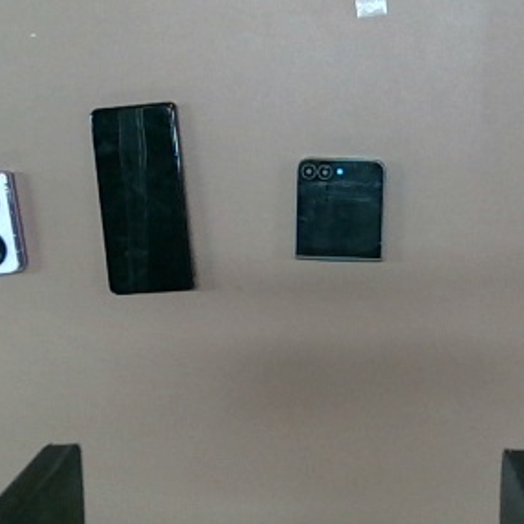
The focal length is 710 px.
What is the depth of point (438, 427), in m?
0.61
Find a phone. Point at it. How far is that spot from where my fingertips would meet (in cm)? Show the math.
Where the fingertips would meet: pixel (294, 465), depth ≈ 16.4 cm
Phone: pixel (136, 138), depth ≈ 58.4 cm
Forward = object depth - fingertip depth = 58.4 - 16.4 = 42.0 cm
Right of the fingertips ≈ -15.6 cm
Down from the fingertips ≈ -11.0 cm
Straight-line distance = sqrt(forward^2 + right^2 + down^2) = sqrt(42.0^2 + (-15.6)^2 + (-11.0)^2) = 46.1 cm
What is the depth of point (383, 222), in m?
0.59
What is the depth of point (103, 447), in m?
0.62
